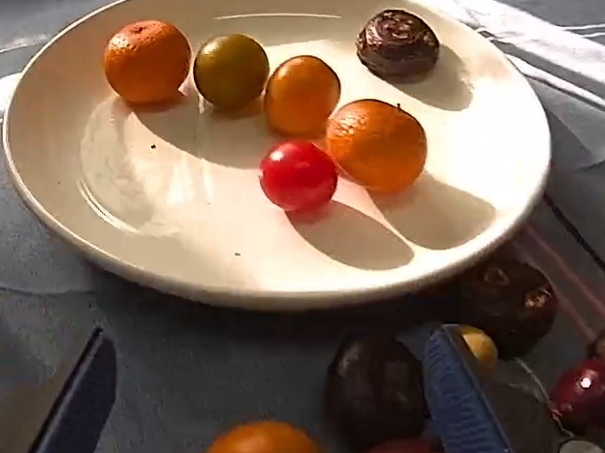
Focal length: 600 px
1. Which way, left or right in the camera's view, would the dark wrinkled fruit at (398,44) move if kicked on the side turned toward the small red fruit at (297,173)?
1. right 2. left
1
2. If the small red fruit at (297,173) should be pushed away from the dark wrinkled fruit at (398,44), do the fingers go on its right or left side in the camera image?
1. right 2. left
1
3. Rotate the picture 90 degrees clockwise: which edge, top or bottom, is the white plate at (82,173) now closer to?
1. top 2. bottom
1
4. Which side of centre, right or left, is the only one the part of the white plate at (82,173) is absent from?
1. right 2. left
1
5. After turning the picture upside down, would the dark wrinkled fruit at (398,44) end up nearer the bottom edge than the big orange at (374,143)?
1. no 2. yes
2
